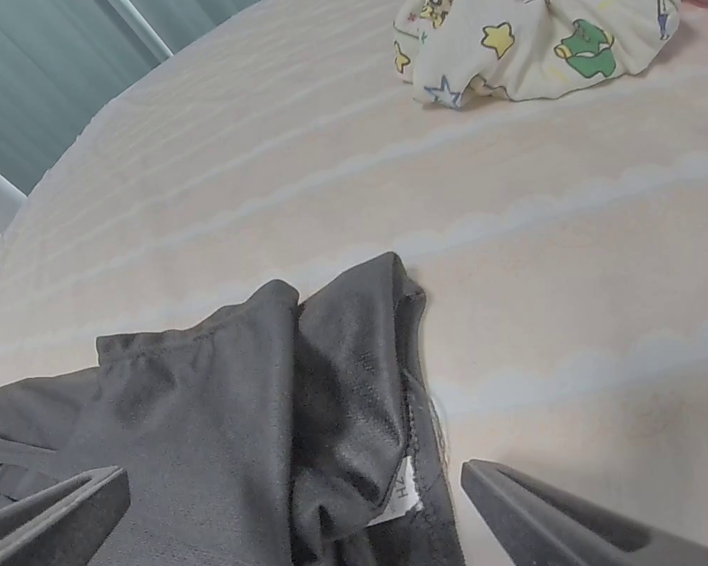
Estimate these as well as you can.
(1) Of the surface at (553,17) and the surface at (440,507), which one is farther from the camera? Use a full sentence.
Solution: Of the pair the surface at (440,507) and the surface at (553,17), the one farther out is the surface at (553,17).
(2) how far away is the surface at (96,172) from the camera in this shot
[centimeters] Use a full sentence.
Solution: The distance between the lens and the surface at (96,172) is 54.6 centimetres.
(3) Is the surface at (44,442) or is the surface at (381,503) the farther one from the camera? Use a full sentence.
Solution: Measured from the camera, the farther of the surface at (44,442) and the surface at (381,503) is the surface at (44,442).
